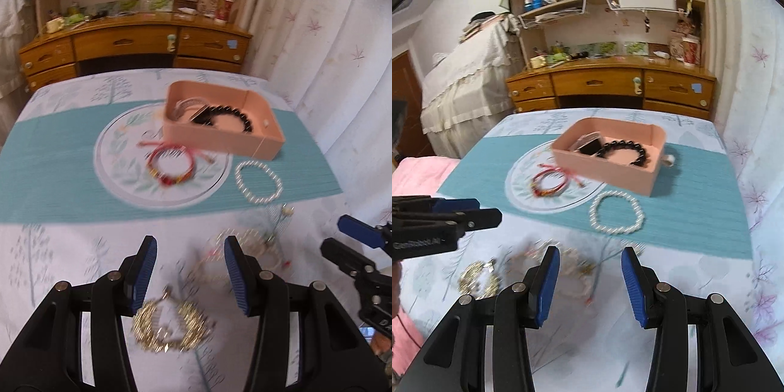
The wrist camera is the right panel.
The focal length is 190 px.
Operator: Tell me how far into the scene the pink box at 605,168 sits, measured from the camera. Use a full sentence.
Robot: The pink box at 605,168 has a depth from the camera of 26.8 cm.
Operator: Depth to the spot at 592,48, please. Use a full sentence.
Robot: The range from the camera to the spot at 592,48 is 110.6 cm.
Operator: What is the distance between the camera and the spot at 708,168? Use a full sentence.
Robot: Relative to the camera, the spot at 708,168 sits at a depth of 28.7 cm.
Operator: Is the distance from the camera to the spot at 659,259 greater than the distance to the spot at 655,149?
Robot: No
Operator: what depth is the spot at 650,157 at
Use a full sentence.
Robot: The camera is separated from the spot at 650,157 by 31.6 cm.
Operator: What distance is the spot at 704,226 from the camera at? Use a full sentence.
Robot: The range from the camera to the spot at 704,226 is 21.7 cm.
